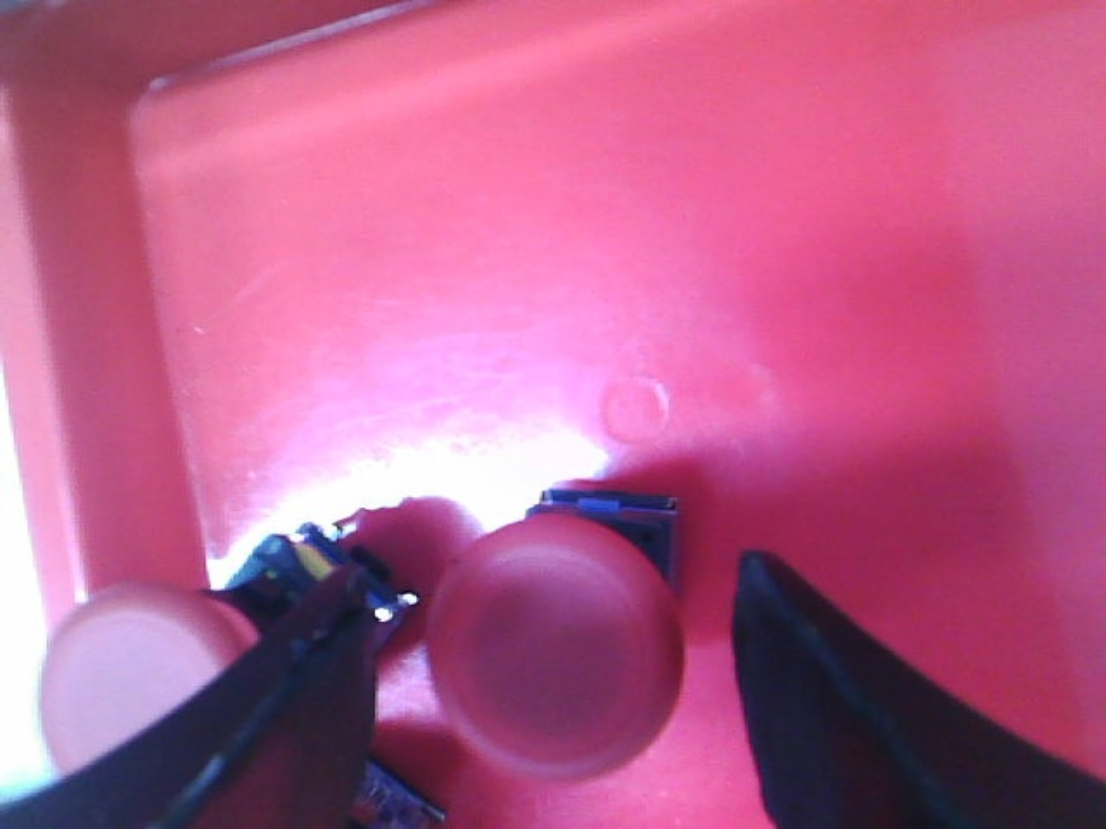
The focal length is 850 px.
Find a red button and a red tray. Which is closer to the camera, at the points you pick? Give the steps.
Red button: pixel (557, 643), depth: about 12.1 cm
Red tray: pixel (519, 258), depth: about 20.3 cm
Depths: 12.1 < 20.3
Closer to the camera: red button
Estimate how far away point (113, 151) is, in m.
0.217
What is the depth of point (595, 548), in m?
0.121
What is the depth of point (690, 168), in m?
0.196
